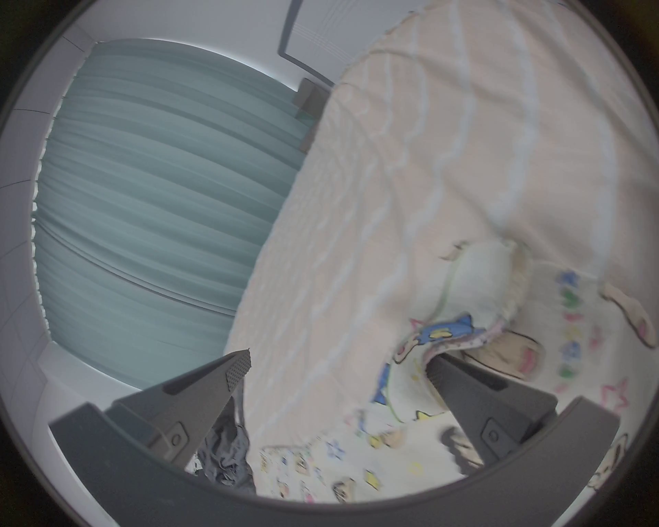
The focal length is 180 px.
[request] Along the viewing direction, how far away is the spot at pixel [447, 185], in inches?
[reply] 5.6 inches
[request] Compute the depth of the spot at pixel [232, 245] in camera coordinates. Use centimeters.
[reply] 119.1 centimeters
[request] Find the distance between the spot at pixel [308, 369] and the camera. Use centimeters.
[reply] 24.3 centimeters
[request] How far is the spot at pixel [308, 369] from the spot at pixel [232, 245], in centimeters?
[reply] 119.4 centimeters
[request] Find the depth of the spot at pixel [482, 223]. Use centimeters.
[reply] 11.0 centimeters
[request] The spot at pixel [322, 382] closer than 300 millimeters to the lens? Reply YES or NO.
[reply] YES
